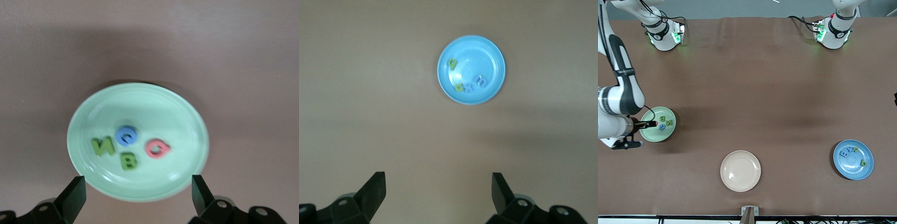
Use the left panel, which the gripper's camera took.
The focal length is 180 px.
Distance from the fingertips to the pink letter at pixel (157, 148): 12.0 centimeters.
